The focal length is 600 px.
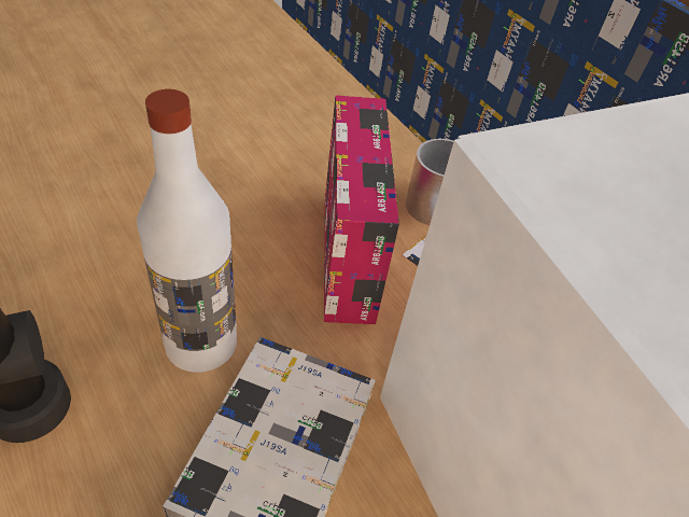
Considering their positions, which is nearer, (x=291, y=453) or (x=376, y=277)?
(x=291, y=453)

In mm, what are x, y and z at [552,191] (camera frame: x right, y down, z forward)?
(123, -40, 355)

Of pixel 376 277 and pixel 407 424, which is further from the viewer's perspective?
pixel 376 277

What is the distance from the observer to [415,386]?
52.9 cm

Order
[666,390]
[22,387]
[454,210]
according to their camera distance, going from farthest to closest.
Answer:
[22,387] > [454,210] > [666,390]

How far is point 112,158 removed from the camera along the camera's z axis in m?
0.825

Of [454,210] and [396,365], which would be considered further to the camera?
[396,365]

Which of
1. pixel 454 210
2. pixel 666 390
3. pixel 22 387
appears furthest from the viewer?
pixel 22 387

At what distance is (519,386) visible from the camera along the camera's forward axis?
1.224 ft

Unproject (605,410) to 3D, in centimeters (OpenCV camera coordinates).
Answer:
(13.2, 7.7, 30.4)

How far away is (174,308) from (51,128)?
18.42 inches

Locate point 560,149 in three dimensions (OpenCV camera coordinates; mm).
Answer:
(137, -69, 384)

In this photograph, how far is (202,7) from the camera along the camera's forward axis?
112.8 centimetres

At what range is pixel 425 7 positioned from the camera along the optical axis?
124.1 cm

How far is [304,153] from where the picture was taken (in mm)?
873

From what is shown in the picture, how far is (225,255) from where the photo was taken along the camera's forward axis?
1.716 ft

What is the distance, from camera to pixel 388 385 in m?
0.592

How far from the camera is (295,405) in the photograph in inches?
22.74

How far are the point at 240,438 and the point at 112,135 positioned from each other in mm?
515

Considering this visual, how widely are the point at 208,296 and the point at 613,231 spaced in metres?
0.340

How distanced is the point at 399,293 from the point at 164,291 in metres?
0.294

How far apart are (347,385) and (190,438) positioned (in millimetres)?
158

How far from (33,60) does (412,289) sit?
31.48 inches
